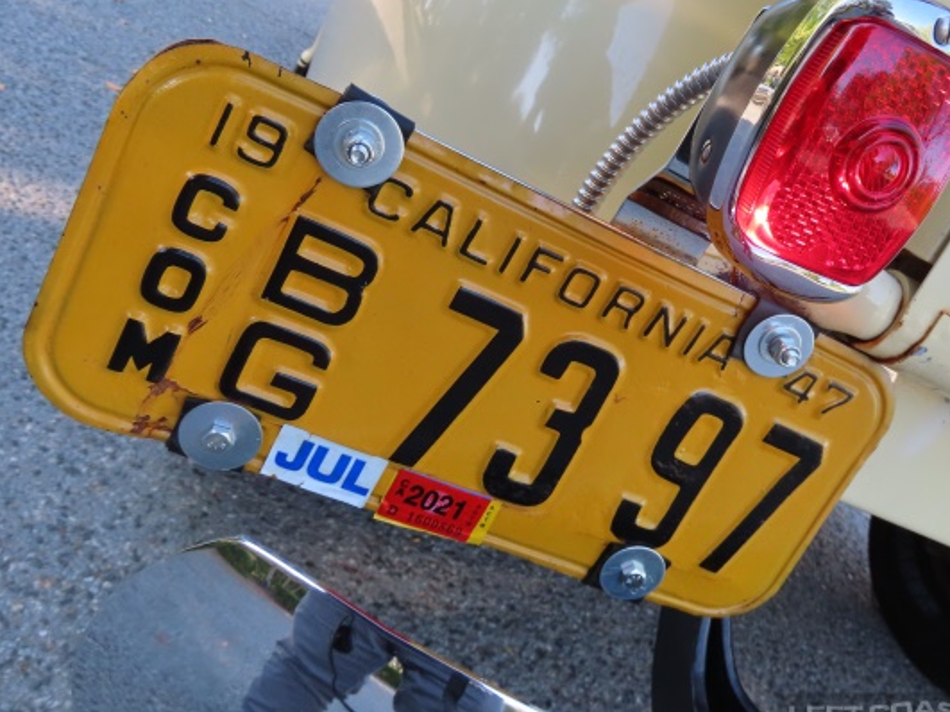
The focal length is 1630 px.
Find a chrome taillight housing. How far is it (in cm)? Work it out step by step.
Position in the image: (834, 136)
Edge pixels: (748, 269), (924, 0)
Apparent size = sqrt((924 - 748)^2 + (269 - 0)^2) = 321 px
Actual size: about 12.4 cm
Distance from the camera = focal length * actual size / apparent size = 1630 * 12.4 / 321 = 63.0 cm
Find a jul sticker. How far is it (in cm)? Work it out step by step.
Position in the image: (322, 467)
Edge pixels: (269, 451), (378, 480)
Apparent size = sqrt((378 - 269)^2 + (480 - 451)^2) = 113 px
Actual size: about 5.0 cm
Distance from the camera = focal length * actual size / apparent size = 1630 * 5.0 / 113 = 72.1 cm
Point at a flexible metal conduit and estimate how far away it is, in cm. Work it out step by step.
Position in the image: (646, 131)
Edge pixels: (575, 204), (723, 54)
Apparent size = sqrt((723 - 575)^2 + (204 - 54)^2) = 211 px
Actual size: about 9.4 cm
Distance from the camera = focal length * actual size / apparent size = 1630 * 9.4 / 211 = 72.6 cm
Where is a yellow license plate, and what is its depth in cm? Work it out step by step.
Position in the image: (433, 344)
Edge pixels: (76, 208), (834, 494)
Apparent size = sqrt((834 - 76)^2 + (494 - 208)^2) = 810 px
Actual size: about 34.4 cm
Distance from the camera = focal length * actual size / apparent size = 1630 * 34.4 / 810 = 69.2 cm
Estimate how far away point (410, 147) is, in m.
0.659
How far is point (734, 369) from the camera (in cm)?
71.2
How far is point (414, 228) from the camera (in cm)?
67.1
